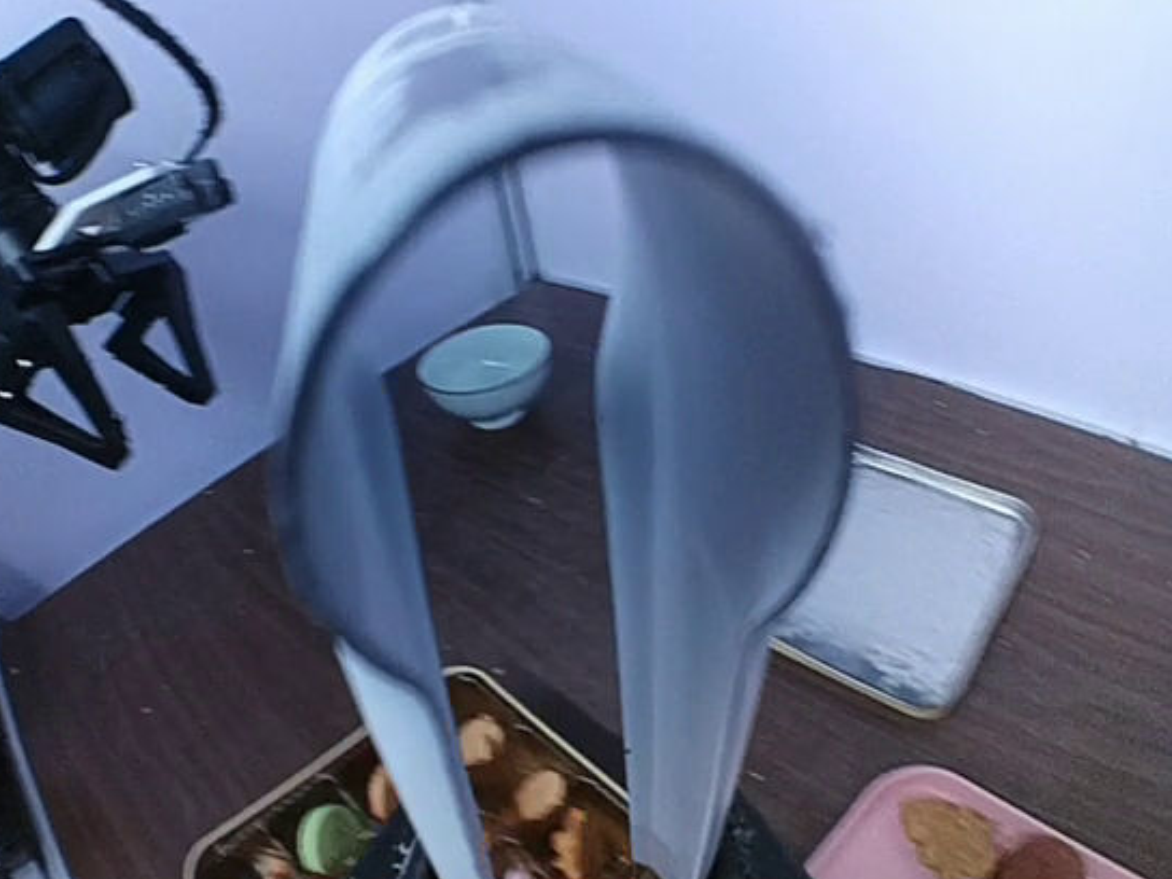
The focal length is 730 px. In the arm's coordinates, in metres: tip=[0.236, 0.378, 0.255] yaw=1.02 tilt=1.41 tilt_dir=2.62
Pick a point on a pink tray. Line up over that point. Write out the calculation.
Pink tray: at (867, 869)
Spot straight below the gripper: below the image
Error right in the image ≈ 0.094 m
Error up in the image ≈ 0.070 m
Image right, in the arm's axes = (cos(yaw), sin(yaw)) = (cos(1.02), sin(1.02)) = (0.523, 0.852)
Image up, in the arm's axes = (-sin(yaw), cos(yaw)) = (-0.852, 0.523)
Move = error right × image right + error up × image up = 0.094 × (0.523, 0.852) + 0.070 × (-0.852, 0.523) = (-0.010, 0.117) m
Goal = tip + move = (0.236, 0.378) + (-0.010, 0.117) = (0.226, 0.495) m
Distance to move = √((-0.010)² + 0.117²) = 0.117 m
Lined up before moving (within 0.02 m)? 0.117 ≥ 0.02, so no
